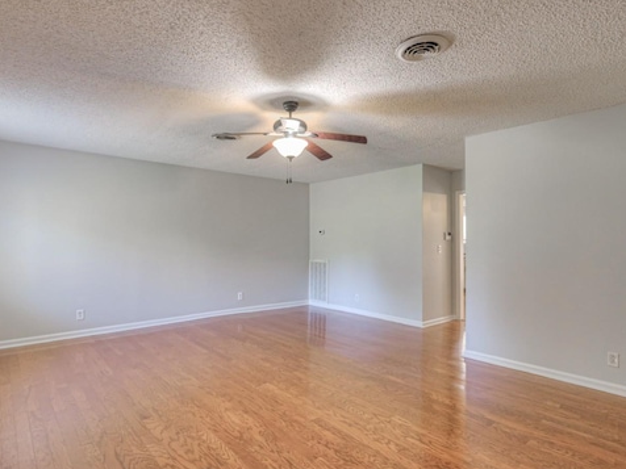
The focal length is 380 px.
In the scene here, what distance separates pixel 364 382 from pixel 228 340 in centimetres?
200

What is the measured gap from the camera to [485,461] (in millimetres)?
2157

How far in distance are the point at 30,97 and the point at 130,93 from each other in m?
0.84

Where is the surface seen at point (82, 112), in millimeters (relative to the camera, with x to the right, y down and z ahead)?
(-2054, -1084, 3327)

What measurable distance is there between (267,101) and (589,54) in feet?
7.07

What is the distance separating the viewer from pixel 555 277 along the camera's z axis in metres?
3.49

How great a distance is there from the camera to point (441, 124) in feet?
12.0

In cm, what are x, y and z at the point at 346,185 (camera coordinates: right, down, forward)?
(59, -85, 667)

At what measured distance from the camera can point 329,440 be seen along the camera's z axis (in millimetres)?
2365

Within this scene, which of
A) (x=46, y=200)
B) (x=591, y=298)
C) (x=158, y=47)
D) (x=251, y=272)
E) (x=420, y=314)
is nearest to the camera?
(x=158, y=47)

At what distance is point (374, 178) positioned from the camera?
20.4 ft

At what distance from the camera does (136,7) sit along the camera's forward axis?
183 cm

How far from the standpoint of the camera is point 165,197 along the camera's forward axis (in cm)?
552

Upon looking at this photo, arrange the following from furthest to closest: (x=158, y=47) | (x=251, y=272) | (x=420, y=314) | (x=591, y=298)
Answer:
(x=251, y=272), (x=420, y=314), (x=591, y=298), (x=158, y=47)

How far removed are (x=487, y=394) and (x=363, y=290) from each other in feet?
10.8

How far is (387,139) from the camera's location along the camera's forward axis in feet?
13.8

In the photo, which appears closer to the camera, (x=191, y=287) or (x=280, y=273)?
(x=191, y=287)

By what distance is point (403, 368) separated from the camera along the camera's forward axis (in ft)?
12.3

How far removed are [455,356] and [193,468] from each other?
3028 millimetres

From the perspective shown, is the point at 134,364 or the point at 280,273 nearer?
the point at 134,364

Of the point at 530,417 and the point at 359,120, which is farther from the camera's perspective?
the point at 359,120

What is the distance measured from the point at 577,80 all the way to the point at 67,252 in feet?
17.9

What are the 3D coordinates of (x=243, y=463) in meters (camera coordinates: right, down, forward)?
(-0.39, 1.30, 2.11)
